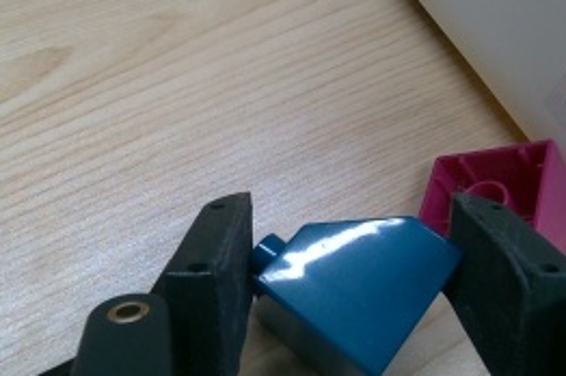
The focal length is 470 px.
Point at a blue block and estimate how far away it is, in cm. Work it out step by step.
Position in the image: (351, 282)
Edge pixels: (288, 242), (411, 327)
Apparent span = sqrt((411 - 288)**2 + (327 - 242)**2) = 150 px
Real span ~ 2.6 cm
Depth = focal length * real span / apparent span = 470 * 2.6 / 150 = 8.1 cm
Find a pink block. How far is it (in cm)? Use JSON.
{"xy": [515, 176], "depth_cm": 11.7}
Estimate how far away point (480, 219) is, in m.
0.085
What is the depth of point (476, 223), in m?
0.085
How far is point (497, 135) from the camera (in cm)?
14.9
